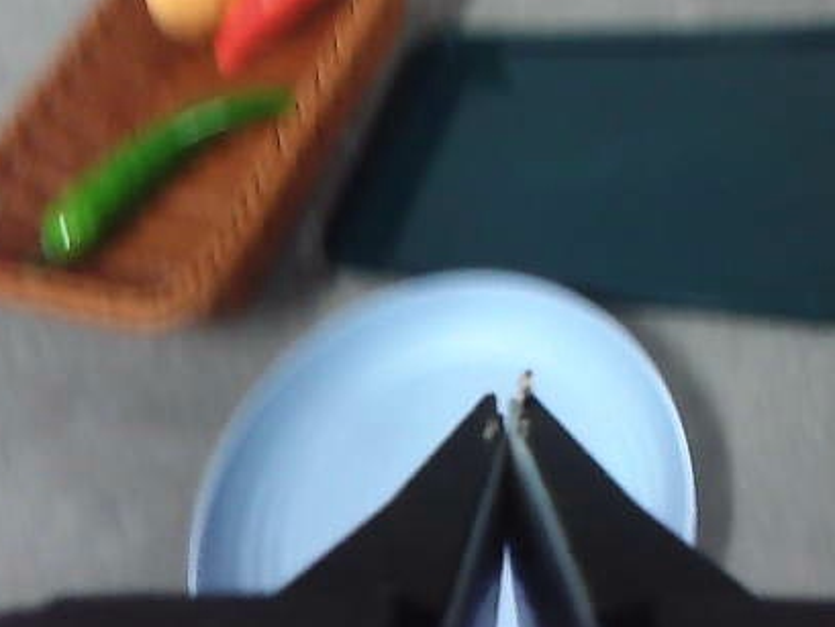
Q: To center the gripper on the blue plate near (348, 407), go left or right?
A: Left
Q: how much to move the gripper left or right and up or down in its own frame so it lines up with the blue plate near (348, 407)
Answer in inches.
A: 2.8 inches to the left and 5.6 inches down
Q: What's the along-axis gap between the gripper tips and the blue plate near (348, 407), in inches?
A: 9.7 inches
